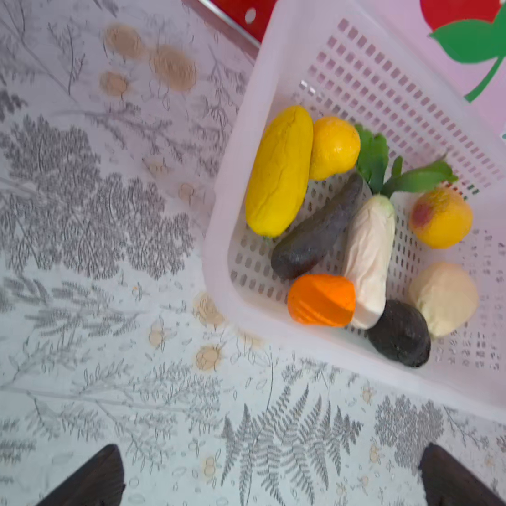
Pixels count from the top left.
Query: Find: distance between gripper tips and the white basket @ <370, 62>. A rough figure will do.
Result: 31 cm in a straight line.
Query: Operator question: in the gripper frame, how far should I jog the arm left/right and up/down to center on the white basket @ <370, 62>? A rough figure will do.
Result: Shift 9 cm right and 13 cm up.
